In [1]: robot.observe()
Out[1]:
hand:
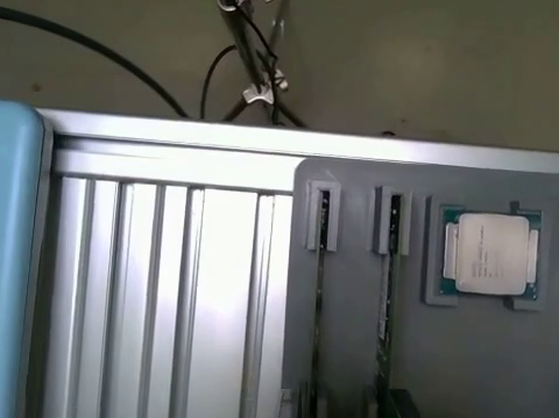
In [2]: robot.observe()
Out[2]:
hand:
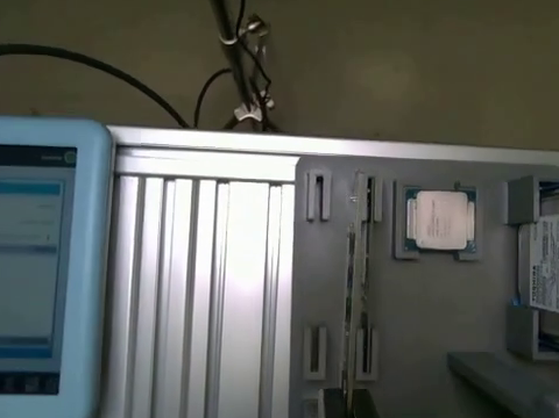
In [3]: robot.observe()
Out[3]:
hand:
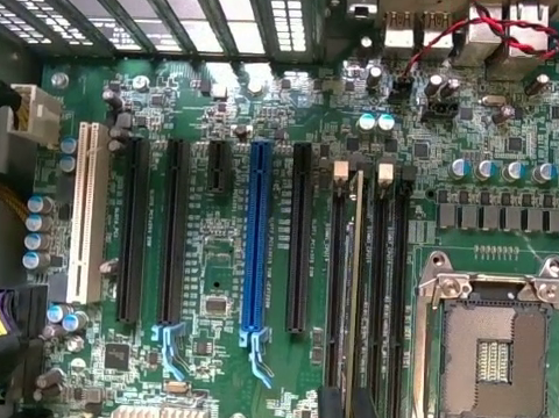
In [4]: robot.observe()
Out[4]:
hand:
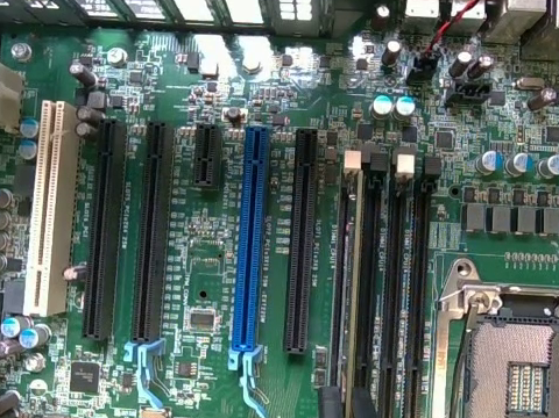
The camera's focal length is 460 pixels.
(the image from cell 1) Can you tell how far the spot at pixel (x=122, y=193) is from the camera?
26.6 centimetres

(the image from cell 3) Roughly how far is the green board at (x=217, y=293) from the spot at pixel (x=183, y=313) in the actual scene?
2.0 centimetres

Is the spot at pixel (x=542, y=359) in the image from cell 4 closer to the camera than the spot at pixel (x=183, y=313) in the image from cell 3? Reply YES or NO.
YES

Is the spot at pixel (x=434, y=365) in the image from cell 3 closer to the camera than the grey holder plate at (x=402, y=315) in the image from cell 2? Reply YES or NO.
YES

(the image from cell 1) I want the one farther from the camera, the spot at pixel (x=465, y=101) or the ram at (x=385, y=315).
the spot at pixel (x=465, y=101)

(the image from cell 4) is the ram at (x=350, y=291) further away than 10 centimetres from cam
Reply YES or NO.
YES

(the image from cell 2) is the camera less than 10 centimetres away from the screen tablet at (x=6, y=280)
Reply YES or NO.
NO

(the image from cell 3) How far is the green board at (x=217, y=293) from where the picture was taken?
22.6 centimetres

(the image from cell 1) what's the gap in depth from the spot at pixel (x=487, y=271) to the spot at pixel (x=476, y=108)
87.7 centimetres

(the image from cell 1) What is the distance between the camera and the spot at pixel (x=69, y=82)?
116.0 centimetres

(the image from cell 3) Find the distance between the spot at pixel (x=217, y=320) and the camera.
22.5 centimetres

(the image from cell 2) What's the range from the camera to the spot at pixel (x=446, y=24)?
125.4 centimetres

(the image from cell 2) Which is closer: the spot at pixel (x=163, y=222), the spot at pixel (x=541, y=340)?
the spot at pixel (x=541, y=340)

